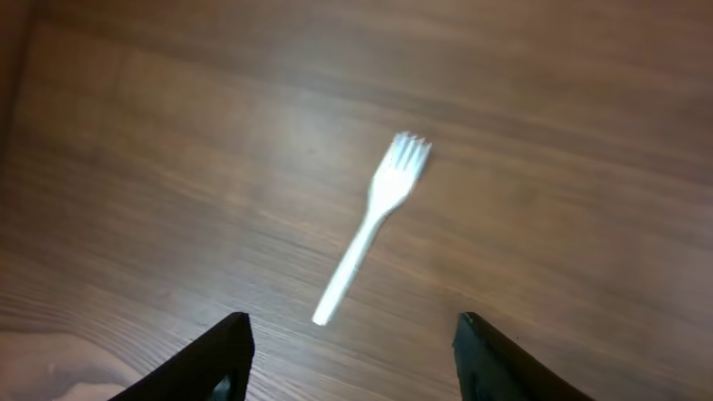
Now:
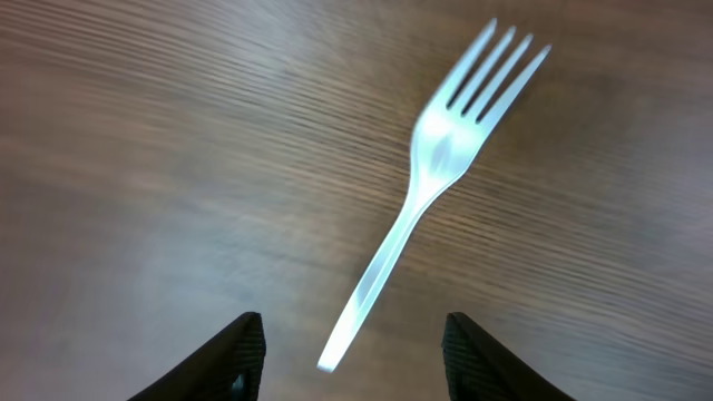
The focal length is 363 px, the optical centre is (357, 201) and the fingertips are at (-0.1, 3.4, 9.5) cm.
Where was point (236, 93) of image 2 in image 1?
[288, 157]
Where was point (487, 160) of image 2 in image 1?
[414, 200]
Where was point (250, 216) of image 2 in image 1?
[284, 221]
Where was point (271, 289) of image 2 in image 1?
[289, 265]
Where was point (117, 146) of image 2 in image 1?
[226, 179]
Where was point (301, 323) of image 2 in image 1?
[303, 288]
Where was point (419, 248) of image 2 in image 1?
[376, 246]
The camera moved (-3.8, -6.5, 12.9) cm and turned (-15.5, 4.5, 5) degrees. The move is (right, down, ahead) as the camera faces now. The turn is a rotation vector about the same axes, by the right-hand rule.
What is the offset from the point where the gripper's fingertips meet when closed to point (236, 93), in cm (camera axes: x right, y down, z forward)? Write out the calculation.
Match in image 1: (288, 157)
Lens distortion: small
With the camera's turn undone = (288, 157) rotated by (15.5, -4.5, -5) degrees = (243, 58)
Shift in y = 58 - 93 = -35 px
Pixels from centre = 58 - 201 = -143 px
Depth = (focal length * move down - pixels from centre * move ahead) / shift = (363 * (-6.5) - (-143) * 12.9) / (-35) = (-2359.5 - (-1844.7)) / (-35) = -514.8 / (-35) = 14.7 cm
Right of the camera = (x - centre x) * depth / focal length = (236 - 357) * 14.7 / 363 = -4.9 cm
Down from the camera = (y - centre y) * depth / focal length = (93 - 201) * 14.7 / 363 = -4.4 cm
Offset = (right, down, depth) - fingertips = (-4.9, -4.4, 14.7) - (-0.1, 3.4, 9.5) = (-4.8, -7.8, 5.2) cm
Between the fingers? no
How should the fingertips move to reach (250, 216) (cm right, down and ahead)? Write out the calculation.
Match in image 1: (284, 221)
Lens distortion: small
With the camera's turn undone = (284, 221) rotated by (15.5, -4.5, -5) degrees = (250, 129)
Shift in y = 129 - 216 = -87 px
Pixels from centre = 129 - 201 = -72 px
Depth = (focal length * move down - pixels from centre * move ahead) / shift = (363 * (-6.5) - (-72) * 12.9) / (-87) = (-2359.5 - (-928.8)) / (-87) = -1430.7 / (-87) = 16.4 cm
Right of the camera = (x - centre x) * depth / focal length = (250 - 357) * 16.4 / 363 = -4.8 cm
Down from the camera = (y - centre y) * depth / focal length = (216 - 201) * 16.4 / 363 = 0.7 cm
Offset = (right, down, depth) - fingertips = (-4.8, 0.7, 16.4) - (-0.1, 3.4, 9.5) = (-4.7, -2.7, 6.9) cm
Between the fingers? no
